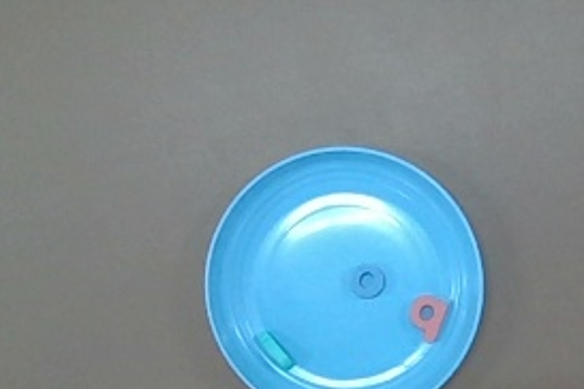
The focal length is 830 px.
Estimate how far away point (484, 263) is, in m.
0.61
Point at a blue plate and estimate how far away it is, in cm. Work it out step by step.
Pixel: (343, 259)
Edges: (206, 286), (482, 286)
Apparent size = 482 - 206 = 276 px
True size ≈ 19.6 cm
Distance from the camera = focal length · true size / apparent size = 830 · 19.6 / 276 = 58.9 cm
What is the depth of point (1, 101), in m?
0.60
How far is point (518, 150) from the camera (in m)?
0.60
